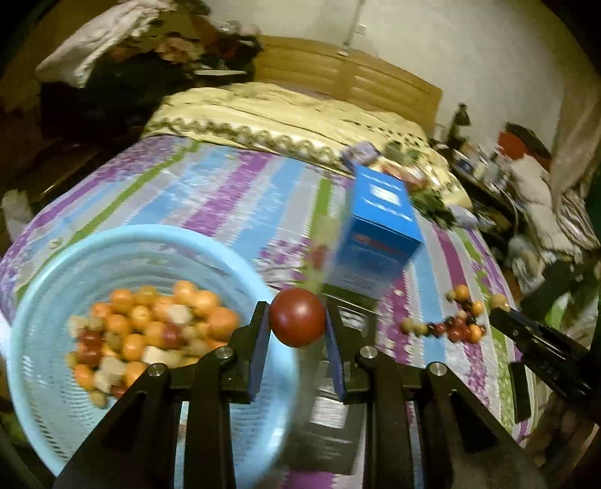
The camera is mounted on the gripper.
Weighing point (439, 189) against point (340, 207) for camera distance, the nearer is point (340, 207).
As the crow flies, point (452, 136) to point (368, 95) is 75.3 cm.
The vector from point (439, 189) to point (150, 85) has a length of 146.7 cm.
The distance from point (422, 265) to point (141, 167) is 81.0 cm.
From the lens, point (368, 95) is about 135.8 cm away.
